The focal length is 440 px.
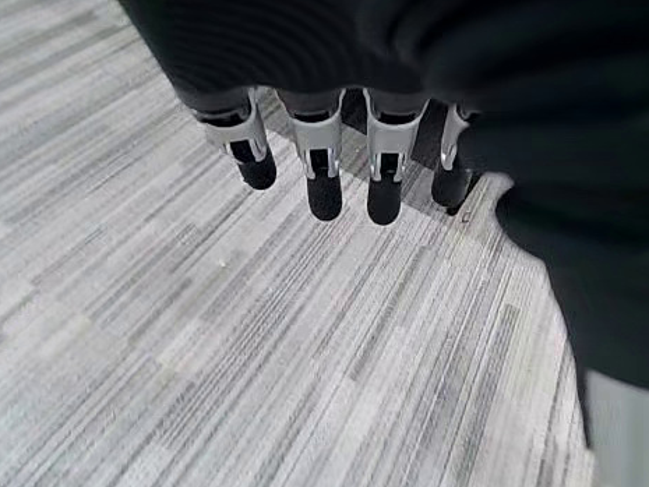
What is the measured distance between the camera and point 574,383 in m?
0.68

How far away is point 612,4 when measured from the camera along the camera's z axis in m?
0.04

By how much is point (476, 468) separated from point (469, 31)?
65.2cm

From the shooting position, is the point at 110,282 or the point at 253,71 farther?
the point at 110,282

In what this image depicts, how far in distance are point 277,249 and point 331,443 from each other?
31.0 cm

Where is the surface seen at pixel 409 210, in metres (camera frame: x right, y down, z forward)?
(0.165, -0.064, 0.829)

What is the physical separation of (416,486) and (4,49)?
99.6 centimetres

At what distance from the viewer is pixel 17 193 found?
691mm

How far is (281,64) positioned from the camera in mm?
69

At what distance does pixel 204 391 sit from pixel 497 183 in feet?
2.35

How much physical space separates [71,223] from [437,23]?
73.4 cm

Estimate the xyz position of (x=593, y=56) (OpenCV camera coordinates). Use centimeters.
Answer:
(2.6, -1.8, 4.2)

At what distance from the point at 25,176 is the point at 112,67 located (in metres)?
0.29

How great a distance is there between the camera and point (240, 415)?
56.1 cm

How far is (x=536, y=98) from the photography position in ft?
0.15

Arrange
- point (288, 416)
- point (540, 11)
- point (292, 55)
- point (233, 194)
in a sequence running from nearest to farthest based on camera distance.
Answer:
point (540, 11) → point (292, 55) → point (288, 416) → point (233, 194)

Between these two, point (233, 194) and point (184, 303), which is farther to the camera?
point (233, 194)

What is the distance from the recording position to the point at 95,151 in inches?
30.06

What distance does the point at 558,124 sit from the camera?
46mm

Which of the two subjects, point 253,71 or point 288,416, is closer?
point 253,71

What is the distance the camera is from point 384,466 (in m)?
0.55

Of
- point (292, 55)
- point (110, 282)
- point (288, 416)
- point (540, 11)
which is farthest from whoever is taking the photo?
point (110, 282)

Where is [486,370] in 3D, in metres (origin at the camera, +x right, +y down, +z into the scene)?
(0.257, 0.202, 0.663)
